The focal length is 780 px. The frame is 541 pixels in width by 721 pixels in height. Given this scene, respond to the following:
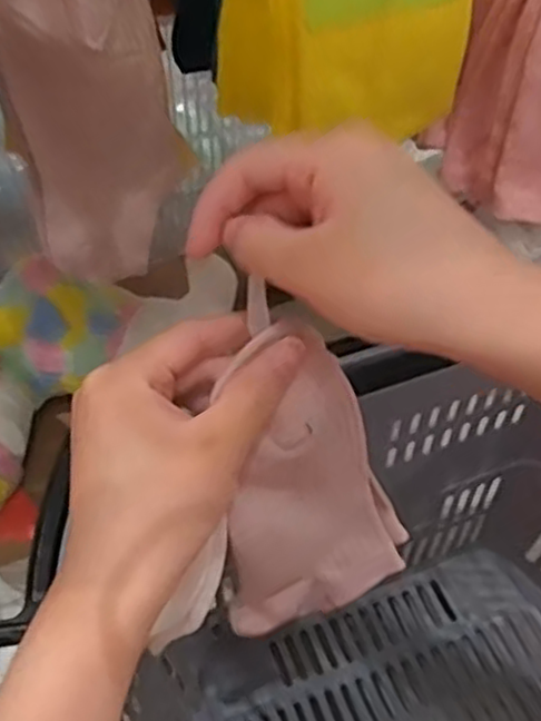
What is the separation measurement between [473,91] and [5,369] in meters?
0.372

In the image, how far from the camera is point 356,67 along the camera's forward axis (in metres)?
0.327

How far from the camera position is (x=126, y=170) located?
40.5cm

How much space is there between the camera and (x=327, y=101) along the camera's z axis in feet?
1.092

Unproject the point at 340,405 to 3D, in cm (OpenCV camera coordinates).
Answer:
(2.8, 1.8, 31.3)

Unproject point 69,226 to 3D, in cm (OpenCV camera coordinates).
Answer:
(-10.6, -7.1, 41.1)

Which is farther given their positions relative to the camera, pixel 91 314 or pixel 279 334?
pixel 91 314

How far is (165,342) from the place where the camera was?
287 millimetres

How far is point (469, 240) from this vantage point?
0.823 ft

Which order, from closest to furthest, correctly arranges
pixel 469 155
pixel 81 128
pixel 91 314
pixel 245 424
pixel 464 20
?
pixel 245 424, pixel 464 20, pixel 81 128, pixel 469 155, pixel 91 314

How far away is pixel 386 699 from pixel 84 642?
54.2 centimetres

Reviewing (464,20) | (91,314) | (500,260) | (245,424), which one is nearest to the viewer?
(500,260)

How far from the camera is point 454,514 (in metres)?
0.718

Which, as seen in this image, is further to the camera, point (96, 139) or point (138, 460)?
point (96, 139)

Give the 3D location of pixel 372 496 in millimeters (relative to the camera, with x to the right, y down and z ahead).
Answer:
(48, 65, 373)

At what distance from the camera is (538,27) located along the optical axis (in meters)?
0.331

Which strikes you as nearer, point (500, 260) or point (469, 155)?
point (500, 260)

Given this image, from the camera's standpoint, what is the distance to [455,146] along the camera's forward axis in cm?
40.2

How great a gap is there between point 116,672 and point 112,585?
28mm

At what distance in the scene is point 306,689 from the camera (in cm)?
71.7

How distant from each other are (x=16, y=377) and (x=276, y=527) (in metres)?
0.293

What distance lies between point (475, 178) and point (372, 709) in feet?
1.688

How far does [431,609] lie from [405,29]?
1.902ft
